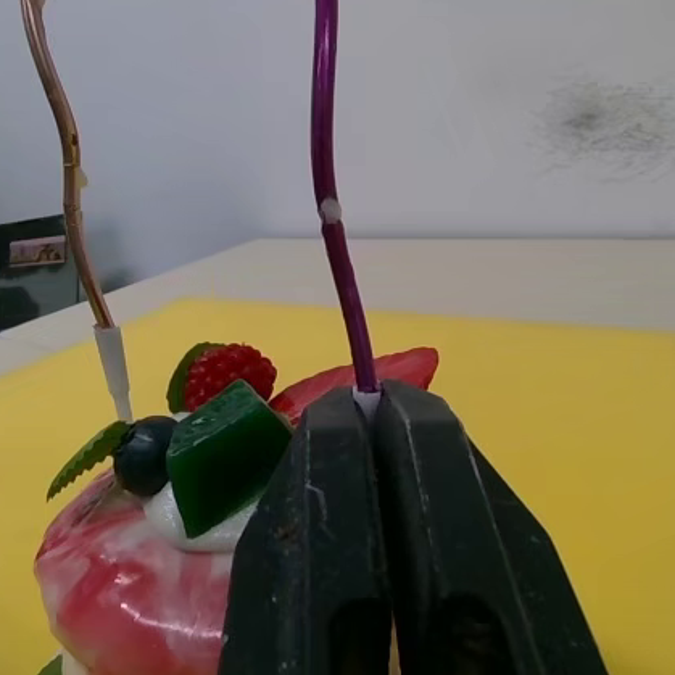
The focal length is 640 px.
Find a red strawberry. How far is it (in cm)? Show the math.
Location: (211, 364)
Opposite edges: (173, 377), (274, 377)
Span in the image = 274 - 173 = 101 px
Real span ≈ 2.1 cm
Depth = focal length × real span / span in the image = 640 × 2.1 / 101 = 13.3 cm
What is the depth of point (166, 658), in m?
0.092
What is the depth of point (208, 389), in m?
0.127
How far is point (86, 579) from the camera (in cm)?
10.5
